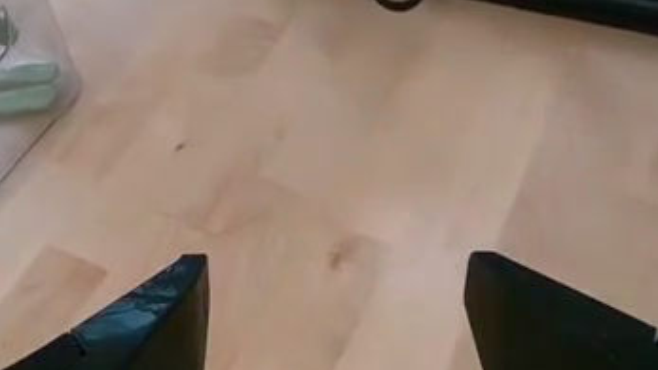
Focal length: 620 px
how much do we shift the wrist sideways to center the fingers on the green handle seen at (21,76)
182 mm left

What is the remaining forward travel for the fingers to reach the green handle seen at (21,76)?
310 mm

